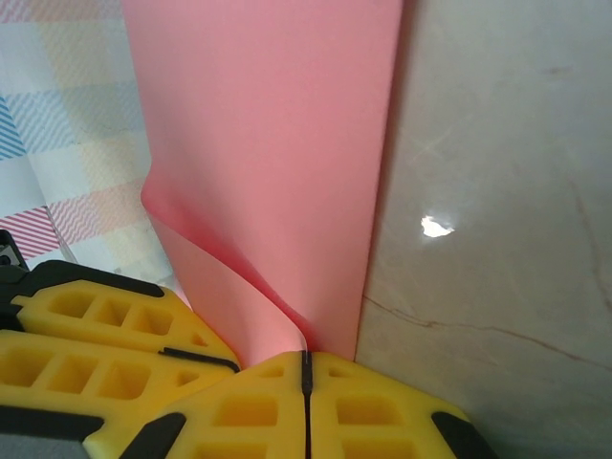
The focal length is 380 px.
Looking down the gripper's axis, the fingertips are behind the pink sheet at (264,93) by 1 centimetre.
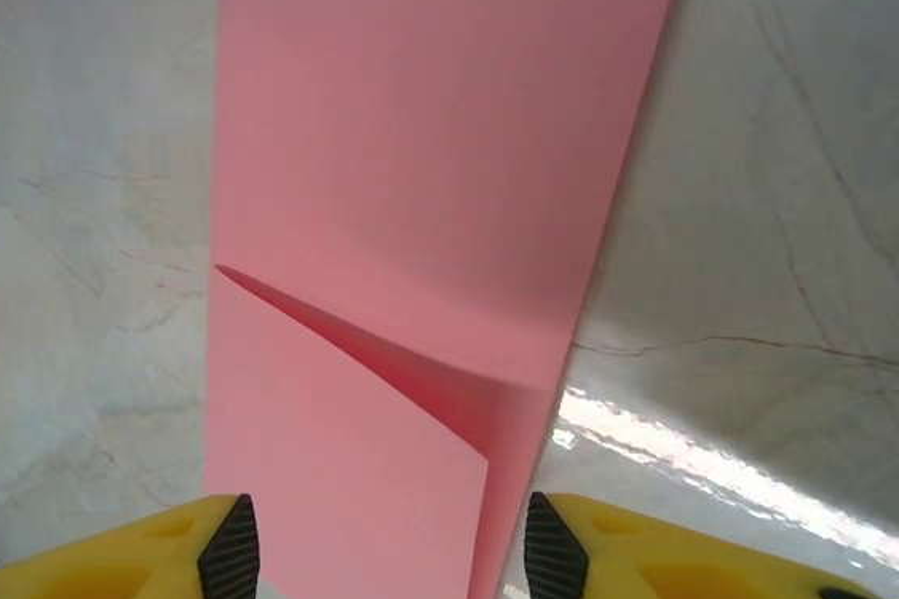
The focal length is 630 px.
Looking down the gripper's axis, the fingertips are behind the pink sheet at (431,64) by 6 centimetres.
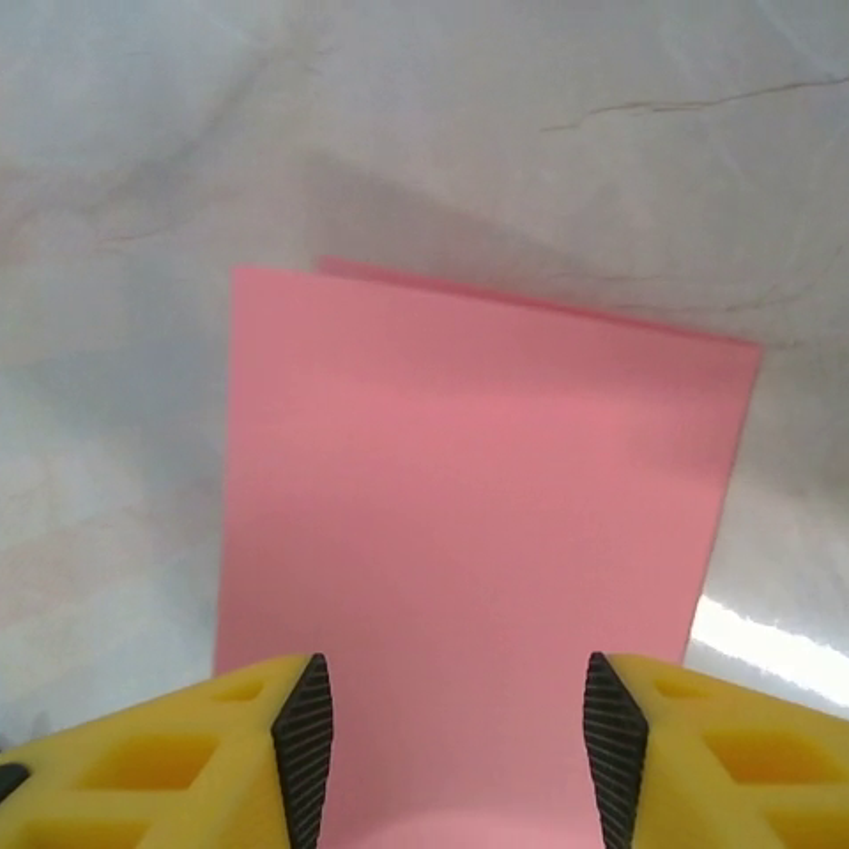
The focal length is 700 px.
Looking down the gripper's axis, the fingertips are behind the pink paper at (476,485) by 6 centimetres.
